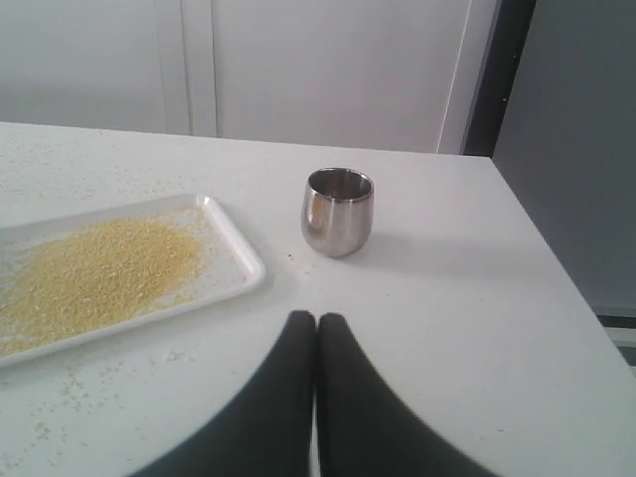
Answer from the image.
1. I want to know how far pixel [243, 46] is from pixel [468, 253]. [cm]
Estimated: 62.0 cm.
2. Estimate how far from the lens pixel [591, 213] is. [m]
Roughly 1.096 m.
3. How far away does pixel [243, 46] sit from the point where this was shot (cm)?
I'd estimate 93.1 cm.
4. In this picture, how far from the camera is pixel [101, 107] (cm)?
Roughly 102.6 cm.
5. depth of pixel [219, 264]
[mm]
Roughly 492 mm.
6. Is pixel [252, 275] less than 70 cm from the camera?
Yes.
